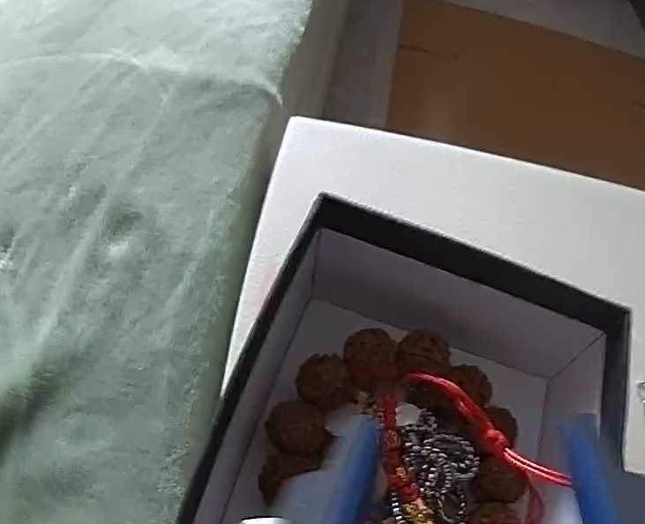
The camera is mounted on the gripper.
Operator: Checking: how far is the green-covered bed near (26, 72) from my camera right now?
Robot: Approximately 27.4cm.
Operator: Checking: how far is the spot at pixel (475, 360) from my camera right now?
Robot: Approximately 19.1cm.
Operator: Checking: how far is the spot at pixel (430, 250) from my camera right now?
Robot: Approximately 16.0cm.
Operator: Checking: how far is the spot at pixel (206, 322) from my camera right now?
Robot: Approximately 20.5cm.
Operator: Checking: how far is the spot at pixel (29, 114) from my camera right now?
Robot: Approximately 25.5cm.
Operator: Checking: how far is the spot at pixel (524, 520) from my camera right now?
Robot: Approximately 15.0cm.
